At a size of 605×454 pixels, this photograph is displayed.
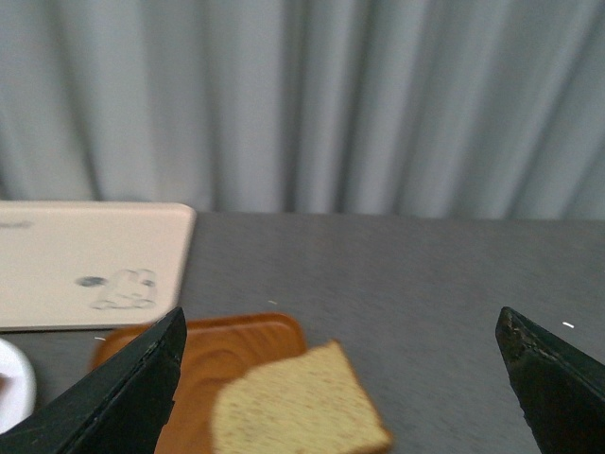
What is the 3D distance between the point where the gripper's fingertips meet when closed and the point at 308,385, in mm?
295

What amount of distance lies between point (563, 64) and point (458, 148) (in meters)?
0.19

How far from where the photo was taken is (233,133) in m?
0.59

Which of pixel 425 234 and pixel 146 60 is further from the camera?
pixel 425 234

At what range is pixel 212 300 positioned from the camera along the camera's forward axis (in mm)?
482

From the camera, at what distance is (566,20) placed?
53.4cm

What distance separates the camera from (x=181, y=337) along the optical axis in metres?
0.10

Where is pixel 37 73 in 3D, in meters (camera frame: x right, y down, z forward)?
(-0.355, -0.211, 0.498)

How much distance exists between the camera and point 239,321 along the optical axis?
17.65 inches

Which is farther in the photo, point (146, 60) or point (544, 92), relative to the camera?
point (544, 92)

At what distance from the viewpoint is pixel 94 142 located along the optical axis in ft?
1.84

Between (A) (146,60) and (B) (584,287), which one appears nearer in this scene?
(A) (146,60)

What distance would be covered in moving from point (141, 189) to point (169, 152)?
85mm

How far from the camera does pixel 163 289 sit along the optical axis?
1.589 feet

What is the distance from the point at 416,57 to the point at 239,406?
0.54 m

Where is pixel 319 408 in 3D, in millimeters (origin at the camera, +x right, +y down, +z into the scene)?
(16, 164, 348)

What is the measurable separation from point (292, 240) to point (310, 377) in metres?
0.28

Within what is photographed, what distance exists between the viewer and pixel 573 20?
534 millimetres

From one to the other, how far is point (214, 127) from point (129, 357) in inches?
21.62

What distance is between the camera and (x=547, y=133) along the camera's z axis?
640 millimetres

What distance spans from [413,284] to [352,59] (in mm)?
351

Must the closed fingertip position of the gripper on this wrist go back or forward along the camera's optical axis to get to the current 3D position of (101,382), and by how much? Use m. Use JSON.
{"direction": "back", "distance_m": 0.029}

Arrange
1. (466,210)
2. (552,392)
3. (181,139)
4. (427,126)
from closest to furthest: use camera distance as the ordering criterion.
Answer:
(552,392), (181,139), (427,126), (466,210)

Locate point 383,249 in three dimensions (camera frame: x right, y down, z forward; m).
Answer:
(0.133, 0.029, 0.623)

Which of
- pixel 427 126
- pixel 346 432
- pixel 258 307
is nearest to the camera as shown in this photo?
pixel 346 432

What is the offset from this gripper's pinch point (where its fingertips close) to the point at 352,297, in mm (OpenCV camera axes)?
(59, 67, 414)

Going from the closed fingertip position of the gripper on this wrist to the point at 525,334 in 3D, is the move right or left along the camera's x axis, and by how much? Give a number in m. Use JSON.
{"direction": "right", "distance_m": 0.044}
